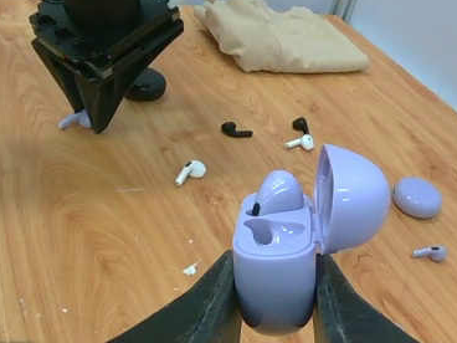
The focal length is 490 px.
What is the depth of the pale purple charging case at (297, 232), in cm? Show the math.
Physical span ≈ 4.8 cm
Edge pixels: (239, 307), (358, 155)
Span in pixels = √((358 - 239)² + (307 - 155)²) = 193 px
Depth = focal length × physical span / span in pixels = 490 × 4.8 / 193 = 12.2 cm
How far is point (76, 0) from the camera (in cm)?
33.2
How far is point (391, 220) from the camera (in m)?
0.46
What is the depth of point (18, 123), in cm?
41.5
